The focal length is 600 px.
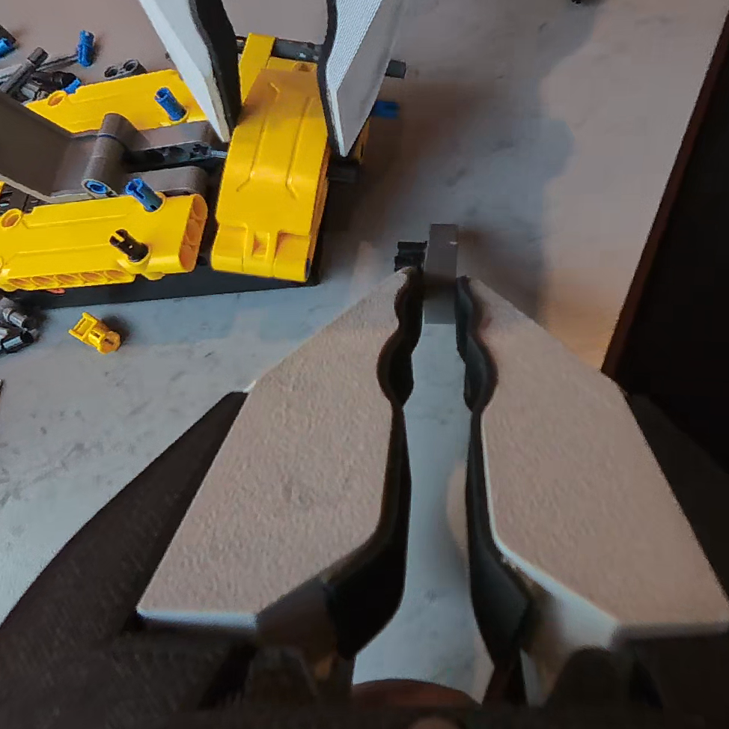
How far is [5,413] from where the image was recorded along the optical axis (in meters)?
0.208

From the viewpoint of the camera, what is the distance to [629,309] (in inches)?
6.12

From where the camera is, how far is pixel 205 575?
0.072m

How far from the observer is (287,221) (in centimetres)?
15.5

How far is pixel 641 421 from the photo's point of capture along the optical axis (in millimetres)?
86

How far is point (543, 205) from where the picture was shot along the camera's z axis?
168 millimetres

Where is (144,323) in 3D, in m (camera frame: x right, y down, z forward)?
(-0.068, -0.014, 0.203)

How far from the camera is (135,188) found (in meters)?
0.169

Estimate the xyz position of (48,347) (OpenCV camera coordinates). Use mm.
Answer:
(-101, -7, 213)

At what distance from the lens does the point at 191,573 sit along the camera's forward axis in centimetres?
7.3

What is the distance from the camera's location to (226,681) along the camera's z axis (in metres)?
0.063
